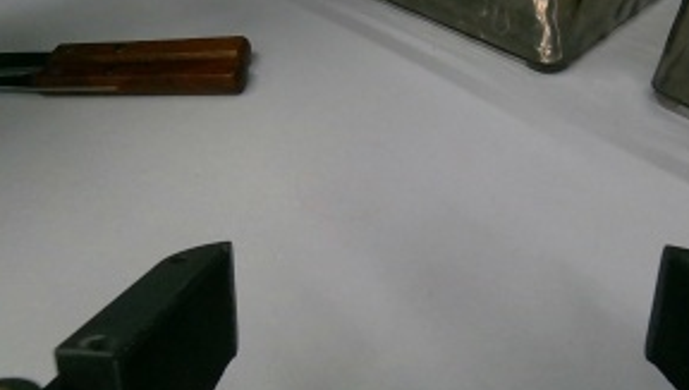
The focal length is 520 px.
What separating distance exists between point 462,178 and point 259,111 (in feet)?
0.306

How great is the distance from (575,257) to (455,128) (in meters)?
0.071

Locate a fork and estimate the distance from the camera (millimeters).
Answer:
[147,63], 245 millimeters

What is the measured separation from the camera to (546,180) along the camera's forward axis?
174 millimetres

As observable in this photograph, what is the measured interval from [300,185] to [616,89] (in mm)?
131

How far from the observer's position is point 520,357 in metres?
0.132

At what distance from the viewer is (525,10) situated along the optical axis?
0.208 m

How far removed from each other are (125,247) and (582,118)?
0.563 feet

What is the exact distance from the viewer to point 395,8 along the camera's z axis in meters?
0.269

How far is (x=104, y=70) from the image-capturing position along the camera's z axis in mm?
246

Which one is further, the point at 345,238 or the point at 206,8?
the point at 206,8

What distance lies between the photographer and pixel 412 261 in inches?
6.26

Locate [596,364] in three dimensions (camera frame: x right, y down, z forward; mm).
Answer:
(66, 44, 127)

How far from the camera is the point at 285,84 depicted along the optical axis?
0.772ft

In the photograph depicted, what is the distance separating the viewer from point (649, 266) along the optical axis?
14.5 centimetres

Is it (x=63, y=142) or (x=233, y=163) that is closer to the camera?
(x=233, y=163)

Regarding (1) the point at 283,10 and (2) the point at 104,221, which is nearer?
(2) the point at 104,221

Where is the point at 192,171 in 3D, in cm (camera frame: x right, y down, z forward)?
(-5.7, -0.9, 20.4)
